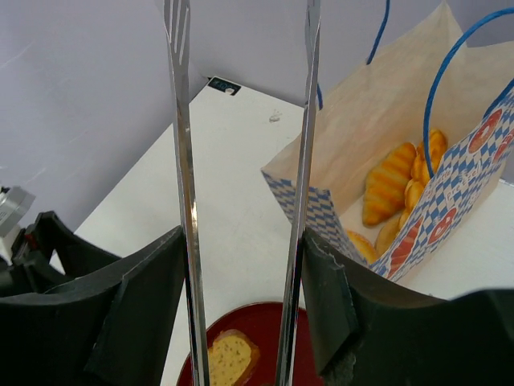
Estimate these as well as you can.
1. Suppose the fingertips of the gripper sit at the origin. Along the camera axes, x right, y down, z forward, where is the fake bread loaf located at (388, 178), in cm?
(21.6, -4.7, 35.2)
